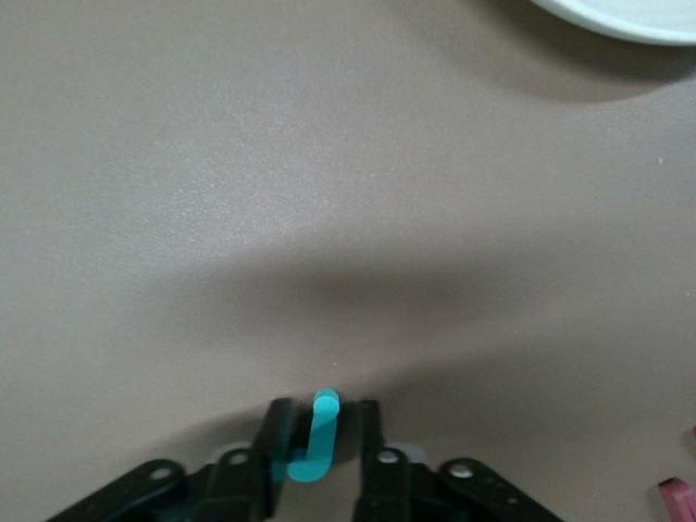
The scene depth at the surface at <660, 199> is sixteen centimetres.
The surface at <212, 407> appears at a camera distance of fifteen centimetres.
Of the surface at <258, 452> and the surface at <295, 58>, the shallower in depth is the surface at <258, 452>.
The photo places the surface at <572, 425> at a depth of sixteen centimetres.
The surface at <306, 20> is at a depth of fifteen centimetres.
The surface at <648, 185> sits sixteen centimetres from the camera.
